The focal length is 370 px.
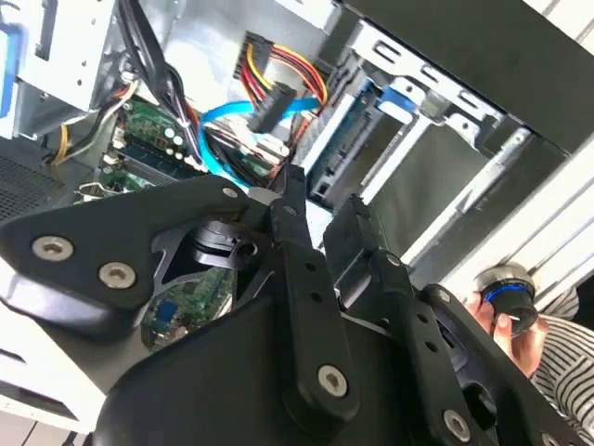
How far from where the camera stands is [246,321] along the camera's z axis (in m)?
0.076

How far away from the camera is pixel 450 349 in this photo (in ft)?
0.341

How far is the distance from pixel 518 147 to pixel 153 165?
28.0 centimetres

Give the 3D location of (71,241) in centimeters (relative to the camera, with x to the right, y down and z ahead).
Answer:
(-4.2, 0.4, 6.9)

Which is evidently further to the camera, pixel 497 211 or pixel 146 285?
pixel 497 211

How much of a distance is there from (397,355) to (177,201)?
2.59 inches

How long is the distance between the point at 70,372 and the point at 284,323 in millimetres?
38

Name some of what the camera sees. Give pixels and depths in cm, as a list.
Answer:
- disk (357, 130): 19.7 cm

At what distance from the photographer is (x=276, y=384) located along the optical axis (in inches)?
2.58

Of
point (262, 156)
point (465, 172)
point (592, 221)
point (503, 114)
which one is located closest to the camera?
point (503, 114)

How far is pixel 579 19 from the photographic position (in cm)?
30.1

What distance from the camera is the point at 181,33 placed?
31.2 cm

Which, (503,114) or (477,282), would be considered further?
(477,282)

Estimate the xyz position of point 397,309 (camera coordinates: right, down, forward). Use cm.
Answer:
(2.6, 2.3, 9.4)

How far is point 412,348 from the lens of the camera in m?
0.081

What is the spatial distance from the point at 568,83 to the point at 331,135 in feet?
0.363

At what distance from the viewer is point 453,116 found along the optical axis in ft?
0.604

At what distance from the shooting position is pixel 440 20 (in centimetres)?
14.8
